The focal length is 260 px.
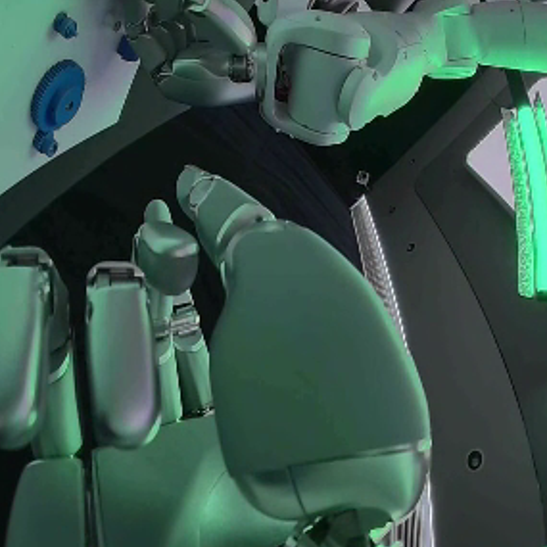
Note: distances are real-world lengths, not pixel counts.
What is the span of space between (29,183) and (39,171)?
0.02 meters

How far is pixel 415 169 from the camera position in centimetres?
254.9

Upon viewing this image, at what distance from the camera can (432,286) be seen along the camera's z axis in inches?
69.83

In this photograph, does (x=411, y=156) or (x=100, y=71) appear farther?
(x=411, y=156)

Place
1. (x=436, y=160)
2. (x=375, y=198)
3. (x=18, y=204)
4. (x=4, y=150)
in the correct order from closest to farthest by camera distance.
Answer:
(x=4, y=150) < (x=18, y=204) < (x=436, y=160) < (x=375, y=198)

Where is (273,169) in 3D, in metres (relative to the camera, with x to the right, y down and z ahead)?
(0.012, -0.666, 2.035)

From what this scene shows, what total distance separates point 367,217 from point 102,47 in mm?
2898

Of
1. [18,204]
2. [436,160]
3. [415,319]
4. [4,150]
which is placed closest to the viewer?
[4,150]

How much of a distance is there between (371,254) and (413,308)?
766mm

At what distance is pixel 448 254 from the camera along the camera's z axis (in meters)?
1.79

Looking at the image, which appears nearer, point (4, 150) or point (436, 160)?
point (4, 150)

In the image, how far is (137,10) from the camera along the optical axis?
0.16 m

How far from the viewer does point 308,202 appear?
7.549ft

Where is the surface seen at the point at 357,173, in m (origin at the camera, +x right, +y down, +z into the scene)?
(1.034, -0.938, 2.982)

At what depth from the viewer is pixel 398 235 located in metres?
2.32

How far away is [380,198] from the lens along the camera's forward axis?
9.114ft

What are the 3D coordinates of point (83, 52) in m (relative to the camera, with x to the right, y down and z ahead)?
(-0.169, -0.168, 0.162)

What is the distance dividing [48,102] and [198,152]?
131.8cm

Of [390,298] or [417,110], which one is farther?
[417,110]

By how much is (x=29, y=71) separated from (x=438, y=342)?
1977 millimetres

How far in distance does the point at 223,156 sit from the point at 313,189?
1213 millimetres

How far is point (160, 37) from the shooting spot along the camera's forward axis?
17.5 centimetres

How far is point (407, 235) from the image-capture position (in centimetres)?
222.1
